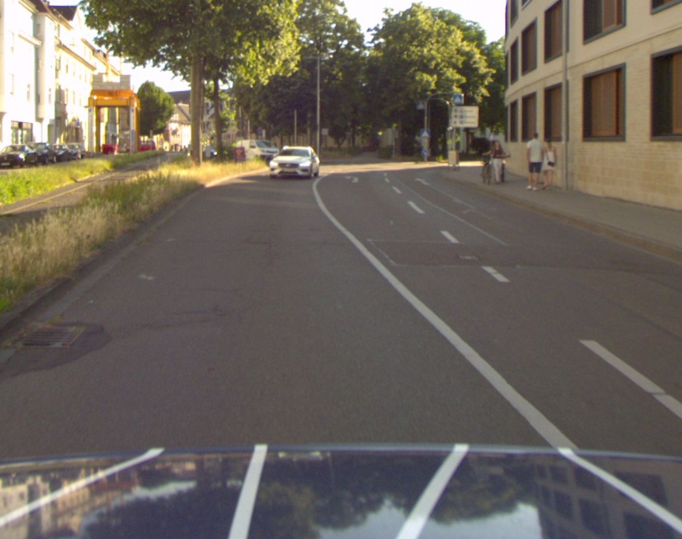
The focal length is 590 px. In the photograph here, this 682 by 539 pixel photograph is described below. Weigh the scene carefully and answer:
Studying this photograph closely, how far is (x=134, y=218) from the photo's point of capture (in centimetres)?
1010

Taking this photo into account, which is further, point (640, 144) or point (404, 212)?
point (404, 212)

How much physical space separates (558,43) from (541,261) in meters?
13.8

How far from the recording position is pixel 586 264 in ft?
37.4

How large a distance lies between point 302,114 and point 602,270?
5021 cm

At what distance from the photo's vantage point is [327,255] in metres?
10.6

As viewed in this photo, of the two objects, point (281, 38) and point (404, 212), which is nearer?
point (404, 212)

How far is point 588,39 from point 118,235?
16.0 metres

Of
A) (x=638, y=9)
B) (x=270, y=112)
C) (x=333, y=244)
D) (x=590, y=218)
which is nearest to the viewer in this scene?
(x=333, y=244)

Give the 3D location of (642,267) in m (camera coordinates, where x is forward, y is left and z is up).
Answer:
(10.56, -4.79, 0.14)

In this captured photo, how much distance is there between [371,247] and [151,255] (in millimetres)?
4434

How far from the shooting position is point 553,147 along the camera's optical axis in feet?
75.0

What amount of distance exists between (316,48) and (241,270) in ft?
178

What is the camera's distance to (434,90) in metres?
56.6

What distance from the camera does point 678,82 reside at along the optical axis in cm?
1383

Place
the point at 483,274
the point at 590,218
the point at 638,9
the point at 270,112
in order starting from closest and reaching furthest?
the point at 483,274, the point at 638,9, the point at 590,218, the point at 270,112

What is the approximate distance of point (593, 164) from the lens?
18332mm

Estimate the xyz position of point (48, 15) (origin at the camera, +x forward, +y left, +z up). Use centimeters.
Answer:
(4779, 2681, 2280)

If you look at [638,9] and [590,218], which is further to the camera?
[590,218]

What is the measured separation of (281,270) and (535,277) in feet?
13.0

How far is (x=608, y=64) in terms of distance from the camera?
16.8 metres

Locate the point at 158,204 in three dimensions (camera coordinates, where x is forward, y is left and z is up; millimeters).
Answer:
(12260, 3944, 1358)

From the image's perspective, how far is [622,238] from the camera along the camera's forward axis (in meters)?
13.6
